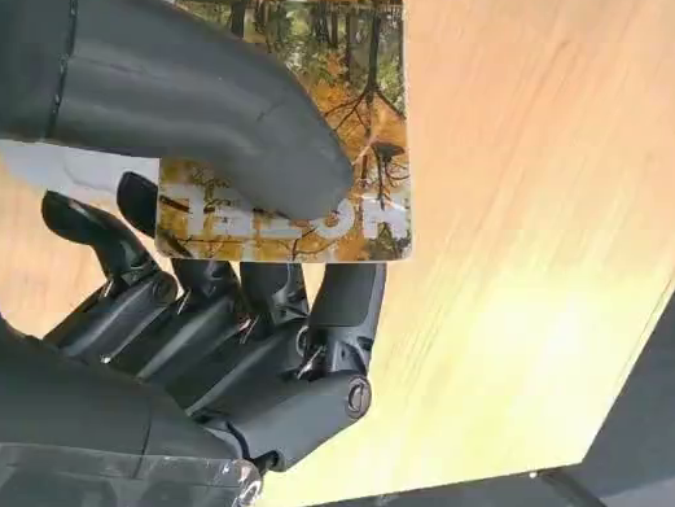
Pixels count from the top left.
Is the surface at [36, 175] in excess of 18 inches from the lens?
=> nope
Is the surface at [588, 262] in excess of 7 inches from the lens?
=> yep
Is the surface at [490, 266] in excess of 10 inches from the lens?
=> yep
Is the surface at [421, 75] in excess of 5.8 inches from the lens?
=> yep
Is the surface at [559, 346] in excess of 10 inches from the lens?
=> yep
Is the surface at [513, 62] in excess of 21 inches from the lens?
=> nope
